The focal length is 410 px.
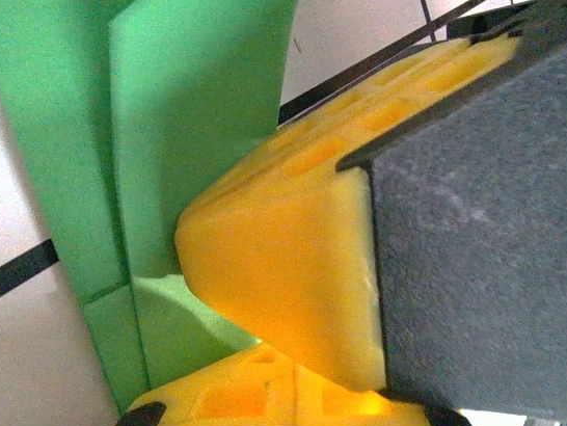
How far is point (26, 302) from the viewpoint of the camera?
0.211 feet

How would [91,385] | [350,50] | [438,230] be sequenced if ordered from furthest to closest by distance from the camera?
1. [350,50]
2. [91,385]
3. [438,230]

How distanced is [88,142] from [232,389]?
0.161 ft

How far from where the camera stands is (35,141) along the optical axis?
0.212ft

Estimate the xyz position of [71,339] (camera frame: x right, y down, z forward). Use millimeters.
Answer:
(-36, 21, 69)

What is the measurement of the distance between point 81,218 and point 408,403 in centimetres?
5.9

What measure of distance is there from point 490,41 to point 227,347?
76 millimetres

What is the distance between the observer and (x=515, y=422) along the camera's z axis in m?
0.205

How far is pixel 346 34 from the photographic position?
0.395 ft

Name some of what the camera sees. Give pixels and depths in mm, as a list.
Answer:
- green paper [190,114]: 75 mm

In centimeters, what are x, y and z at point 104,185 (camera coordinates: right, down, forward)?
(-3.1, -0.5, 7.2)

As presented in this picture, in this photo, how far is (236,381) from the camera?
0.234 feet

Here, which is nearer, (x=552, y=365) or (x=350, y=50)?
(x=552, y=365)

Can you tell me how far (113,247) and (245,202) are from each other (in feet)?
0.092

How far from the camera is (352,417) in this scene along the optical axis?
6.1 centimetres

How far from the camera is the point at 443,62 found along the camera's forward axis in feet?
0.230

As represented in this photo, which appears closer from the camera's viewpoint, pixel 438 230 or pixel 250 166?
pixel 438 230

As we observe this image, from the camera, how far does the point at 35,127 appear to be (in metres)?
0.065
